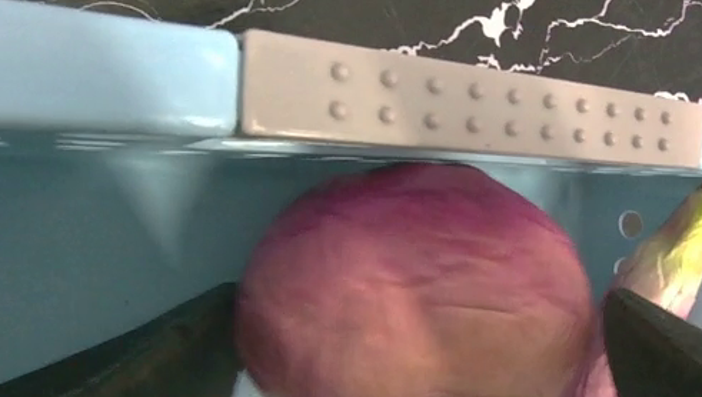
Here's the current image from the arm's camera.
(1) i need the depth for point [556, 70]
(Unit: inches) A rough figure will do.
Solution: Roughly 8 inches.
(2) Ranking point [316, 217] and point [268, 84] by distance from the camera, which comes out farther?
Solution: Point [316, 217] is more distant.
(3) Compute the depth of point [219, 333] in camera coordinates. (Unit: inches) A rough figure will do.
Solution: 5 inches.
